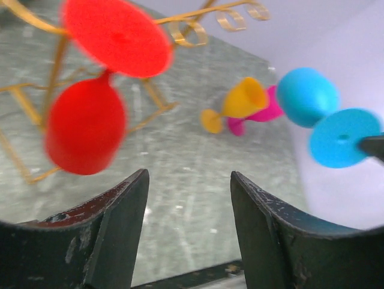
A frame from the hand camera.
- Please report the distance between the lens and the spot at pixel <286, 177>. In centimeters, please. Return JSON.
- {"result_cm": 78.6}
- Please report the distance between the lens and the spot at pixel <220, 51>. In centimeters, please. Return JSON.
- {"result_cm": 81.1}
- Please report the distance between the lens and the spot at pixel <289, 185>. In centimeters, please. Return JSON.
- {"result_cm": 77.9}
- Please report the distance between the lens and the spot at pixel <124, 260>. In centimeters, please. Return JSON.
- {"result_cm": 10.5}
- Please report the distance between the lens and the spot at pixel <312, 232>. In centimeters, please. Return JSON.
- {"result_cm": 6.0}
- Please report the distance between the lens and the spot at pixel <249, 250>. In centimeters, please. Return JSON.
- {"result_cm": 10.5}
